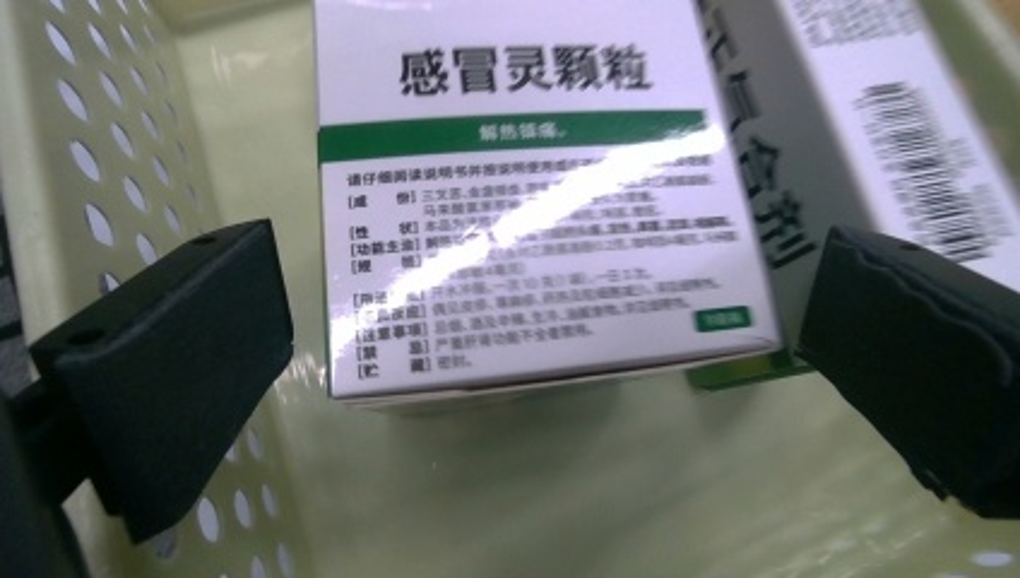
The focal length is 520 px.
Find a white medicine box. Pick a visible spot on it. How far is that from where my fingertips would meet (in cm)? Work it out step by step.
Where the fingertips would meet: at (533, 266), depth: about 10.8 cm
White medicine box: at (542, 196), depth: about 9.1 cm
Forward = object depth - fingertip depth = 9.1 - 10.8 = -1.7 cm
Right of the fingertips: about 0.1 cm
Down from the fingertips: about -1.2 cm
Total distance = sqrt(forward^2 + right^2 + down^2) = sqrt((-1.7)^2 + 0.1^2 + (-1.2)^2) = 2.1 cm
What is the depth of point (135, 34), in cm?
15.7
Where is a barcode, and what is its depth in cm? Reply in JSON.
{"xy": [893, 124], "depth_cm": 9.8}
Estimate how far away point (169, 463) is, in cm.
6.1
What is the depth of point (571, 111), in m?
0.096
